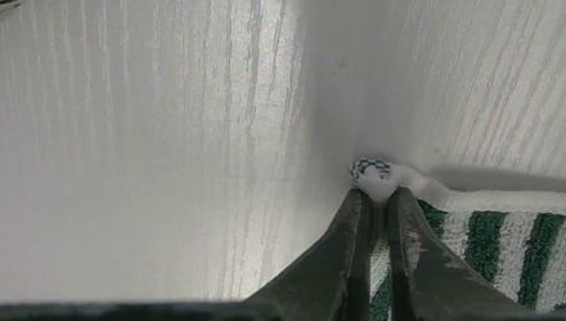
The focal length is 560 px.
The distance from the camera to the surface at (329,259) comes out to 0.094 m.
Measured from the camera, the surface at (187,282) sits behind the surface at (182,90) by 0.036 m.
Relative to the camera, the surface at (229,214) sits at a depth of 0.157 m.
The depth of the surface at (148,70) is 0.136 m.
The actual distance between the surface at (187,282) and the surface at (182,90) is close to 0.064 m.
The z-distance from the camera to the surface at (492,273) is 0.152 m.
Between the surface at (329,259) and the surface at (229,214), the distance is 0.067 m.
Looking through the camera, the surface at (193,4) is about 0.125 m away.
